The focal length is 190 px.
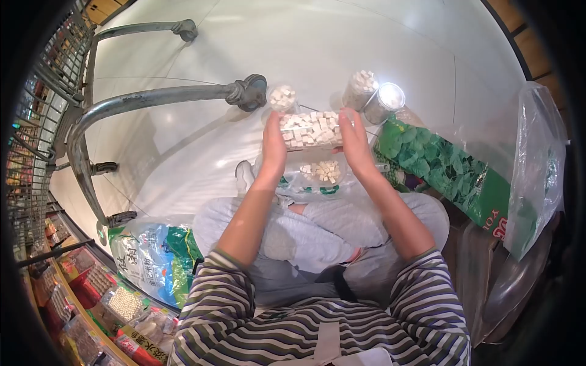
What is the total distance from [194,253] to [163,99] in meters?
0.485

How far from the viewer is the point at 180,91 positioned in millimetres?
301

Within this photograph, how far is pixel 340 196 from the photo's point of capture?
518 millimetres

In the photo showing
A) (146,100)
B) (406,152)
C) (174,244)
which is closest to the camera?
(146,100)

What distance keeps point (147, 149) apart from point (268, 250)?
684 mm

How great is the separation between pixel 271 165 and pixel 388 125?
350mm

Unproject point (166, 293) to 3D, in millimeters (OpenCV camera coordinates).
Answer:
(-470, 400, 503)

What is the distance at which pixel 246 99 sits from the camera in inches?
18.25

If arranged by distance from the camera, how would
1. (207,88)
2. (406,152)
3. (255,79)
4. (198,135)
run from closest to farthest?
1. (207,88)
2. (406,152)
3. (255,79)
4. (198,135)

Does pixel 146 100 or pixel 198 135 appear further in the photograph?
pixel 198 135

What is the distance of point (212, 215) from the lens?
37.9cm

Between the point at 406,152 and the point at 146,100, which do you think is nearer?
the point at 146,100

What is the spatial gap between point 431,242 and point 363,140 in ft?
0.792

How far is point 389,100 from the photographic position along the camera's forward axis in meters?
0.394

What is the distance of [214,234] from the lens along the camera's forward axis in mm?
368

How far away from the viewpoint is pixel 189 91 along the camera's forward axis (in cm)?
31.8

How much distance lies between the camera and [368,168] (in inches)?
12.24

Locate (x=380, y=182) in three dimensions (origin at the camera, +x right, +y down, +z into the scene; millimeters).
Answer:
(158, -9, 309)

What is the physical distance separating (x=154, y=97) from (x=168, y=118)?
1.413 feet

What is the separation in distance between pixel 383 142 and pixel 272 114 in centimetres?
31.0

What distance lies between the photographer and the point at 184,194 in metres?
0.608

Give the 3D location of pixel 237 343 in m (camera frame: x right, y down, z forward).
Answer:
(-0.076, 0.218, 0.185)
